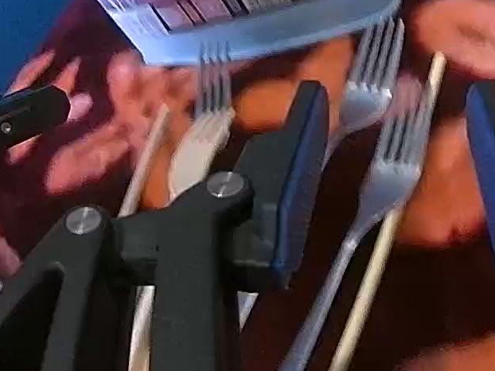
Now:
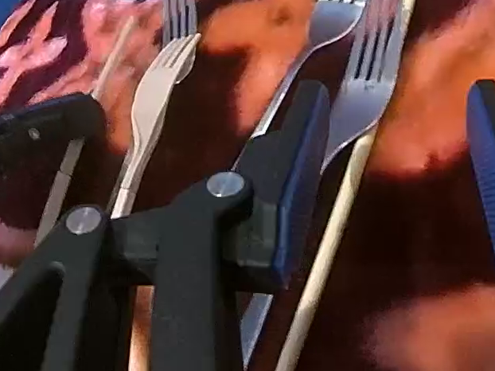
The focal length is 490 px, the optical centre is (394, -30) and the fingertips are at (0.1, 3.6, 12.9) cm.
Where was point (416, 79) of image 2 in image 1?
[440, 163]
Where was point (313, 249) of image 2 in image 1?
[347, 305]
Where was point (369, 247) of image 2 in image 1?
[399, 305]
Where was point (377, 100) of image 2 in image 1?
[405, 181]
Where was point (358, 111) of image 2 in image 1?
[388, 190]
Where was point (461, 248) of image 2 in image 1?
[478, 306]
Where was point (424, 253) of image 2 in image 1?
[446, 309]
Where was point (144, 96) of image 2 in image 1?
[181, 166]
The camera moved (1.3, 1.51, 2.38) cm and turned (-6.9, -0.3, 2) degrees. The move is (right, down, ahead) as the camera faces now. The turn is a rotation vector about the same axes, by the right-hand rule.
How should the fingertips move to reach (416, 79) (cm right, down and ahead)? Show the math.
In image 1: (440, 163)
Lens distortion: too large to triangulate
Depth by eye ≈ 16.0 cm
Right of the camera = (x - centre x) * depth / focal length = (416 - 394) * 16.0 / 490 = 0.7 cm
Down from the camera = (y - centre y) * depth / focal length = (79 - (-30)) * 16.0 / 490 = 3.6 cm
From the fingertips = (right, down, depth) - fingertips = (0.7, 3.6, 16.0) - (0.1, 3.6, 12.9) = (0.6, 0.0, 3.1) cm
Is that point where the fingertips would close? no
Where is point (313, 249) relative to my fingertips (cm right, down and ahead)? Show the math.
In image 1: (347, 305)
Lens distortion: too large to triangulate
Depth by eye ≈ 12.8 cm
Right of the camera ≈ -2.4 cm
Down from the camera ≈ 8.4 cm
From the fingertips = (right, down, depth) - fingertips = (-2.4, 8.4, 12.8) - (0.1, 3.6, 12.9) = (-2.5, 4.8, -0.1) cm
Is that point where the fingertips would close? no
